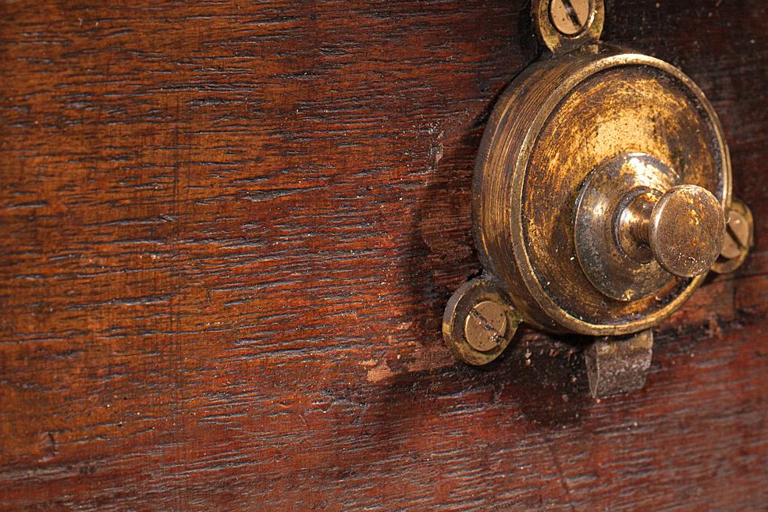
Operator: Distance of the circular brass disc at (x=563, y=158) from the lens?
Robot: That's 27.2 centimeters.
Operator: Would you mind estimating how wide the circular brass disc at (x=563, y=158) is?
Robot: Approximately 3.9 centimeters.
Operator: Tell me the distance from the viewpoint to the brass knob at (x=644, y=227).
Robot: 26.7 centimeters from the camera.
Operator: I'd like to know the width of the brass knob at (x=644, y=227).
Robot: About 2.0 centimeters.
